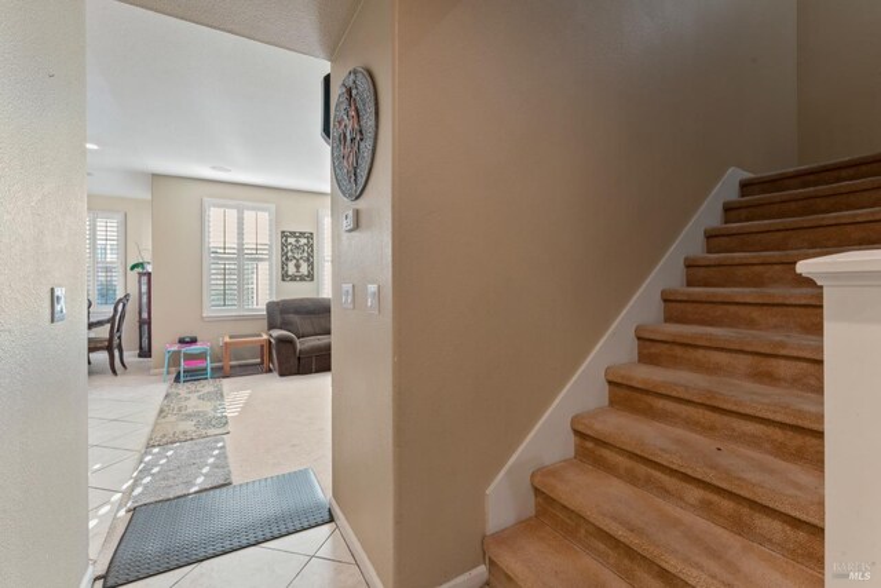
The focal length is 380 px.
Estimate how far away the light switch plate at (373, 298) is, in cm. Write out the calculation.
Endpoints: (373, 283), (372, 312)
Real span ≈ 11.2 cm
Apparent span = √((373 - 372)² + (312 - 283)²) = 29 px
Depth = focal length · real span / apparent span = 380 · 11.2 / 29 = 146.8 cm
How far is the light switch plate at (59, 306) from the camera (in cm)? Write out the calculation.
Endpoints: (58, 286), (58, 322)
Real span ≈ 11.7 cm
Apparent span = 322 - 286 = 36 px
Depth = focal length · real span / apparent span = 380 · 11.7 / 36 = 123.5 cm
